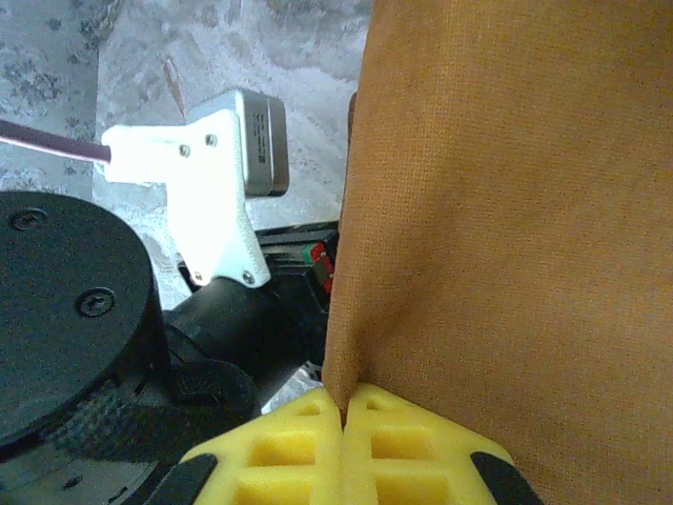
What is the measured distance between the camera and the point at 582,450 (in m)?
0.106

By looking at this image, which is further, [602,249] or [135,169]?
[135,169]

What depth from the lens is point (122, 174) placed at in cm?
16.3

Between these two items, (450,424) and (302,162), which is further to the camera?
(302,162)

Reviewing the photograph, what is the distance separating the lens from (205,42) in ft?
1.012

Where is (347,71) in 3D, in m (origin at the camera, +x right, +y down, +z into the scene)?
(0.006, -0.111, 0.250)

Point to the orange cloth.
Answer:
(505, 210)

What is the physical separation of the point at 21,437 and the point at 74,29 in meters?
0.486

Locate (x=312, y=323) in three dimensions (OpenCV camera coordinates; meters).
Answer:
(-0.010, 0.029, 0.172)

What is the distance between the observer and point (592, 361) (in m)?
0.104

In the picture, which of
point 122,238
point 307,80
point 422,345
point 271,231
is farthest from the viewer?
point 307,80

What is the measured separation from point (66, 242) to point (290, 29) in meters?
0.235

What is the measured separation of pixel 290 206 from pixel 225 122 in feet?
0.442

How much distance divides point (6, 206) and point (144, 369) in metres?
0.044

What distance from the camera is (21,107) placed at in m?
0.395

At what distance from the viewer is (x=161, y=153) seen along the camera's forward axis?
16.4 centimetres

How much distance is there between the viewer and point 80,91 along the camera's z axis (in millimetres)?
409

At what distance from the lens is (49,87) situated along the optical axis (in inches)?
16.07
